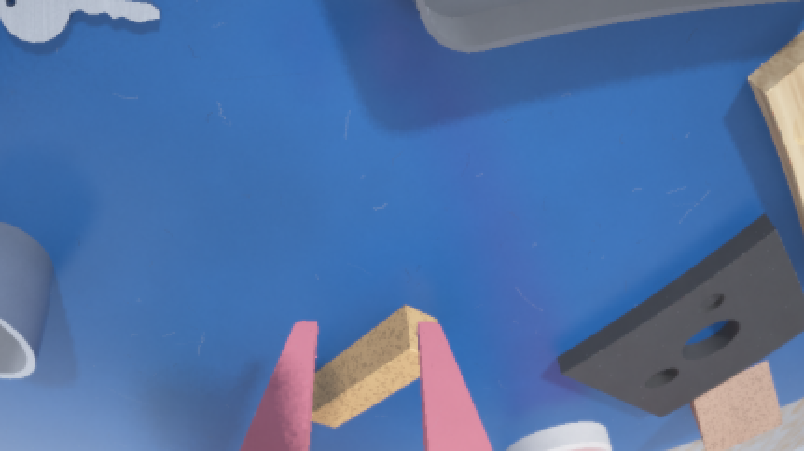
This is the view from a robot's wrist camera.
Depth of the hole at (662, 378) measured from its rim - 9 mm
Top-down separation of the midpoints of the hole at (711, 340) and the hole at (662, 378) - 44 mm
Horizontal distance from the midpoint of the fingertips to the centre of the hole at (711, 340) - 235 mm
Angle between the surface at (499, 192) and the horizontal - 0 deg
